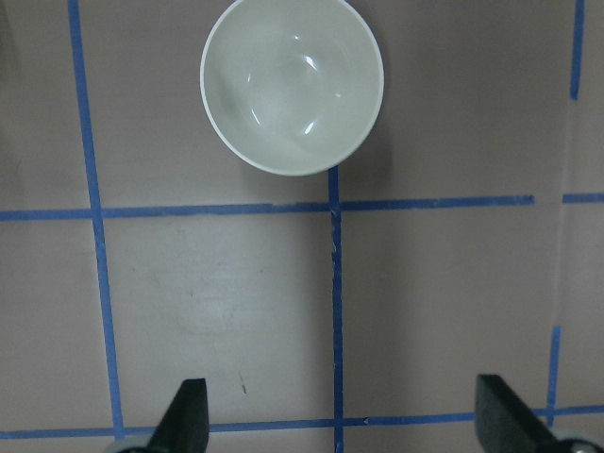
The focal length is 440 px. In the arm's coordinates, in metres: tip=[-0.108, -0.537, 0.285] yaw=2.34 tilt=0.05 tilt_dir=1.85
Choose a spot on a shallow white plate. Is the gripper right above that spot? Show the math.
Shallow white plate: pixel (293, 71)
Spot straight below the gripper: (306, 245)
Gap right in the image ≈ -0.009 m
Gap up in the image ≈ 0.172 m
Image right, in the arm's axes = (cos(yaw), sin(yaw)) = (cos(2.34), sin(2.34)) = (-0.696, 0.718)
Image up, in the arm's axes = (-sin(yaw), cos(yaw)) = (-0.718, -0.696)
Move = gap right * image right + gap up * image up = -0.009 * (-0.696, 0.718) + 0.172 * (-0.718, -0.696) = (-0.117, -0.126) m
New position = tip + move = (-0.108, -0.537) + (-0.117, -0.126) = (-0.225, -0.663) m
Length of the move = sqrt((-0.117)^2 + (-0.126)^2) = 0.172 m
Lined up (within 0.02 m)? 0.172 >= 0.02, so no
